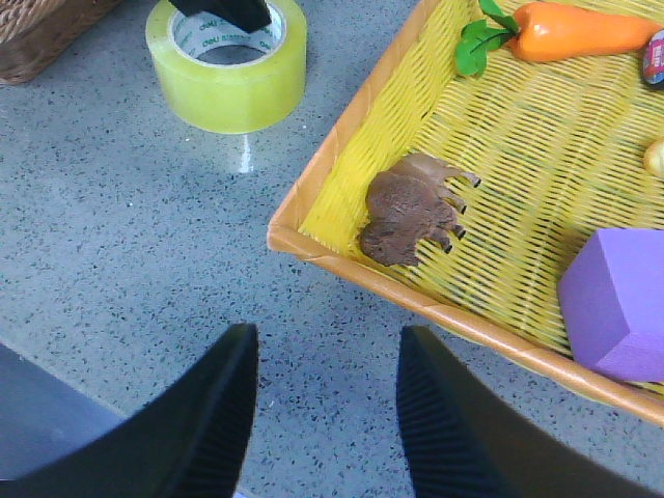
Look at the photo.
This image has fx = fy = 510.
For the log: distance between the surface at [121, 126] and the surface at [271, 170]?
4.4 inches

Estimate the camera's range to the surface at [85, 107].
14.6 inches

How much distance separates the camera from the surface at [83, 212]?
12.9 inches

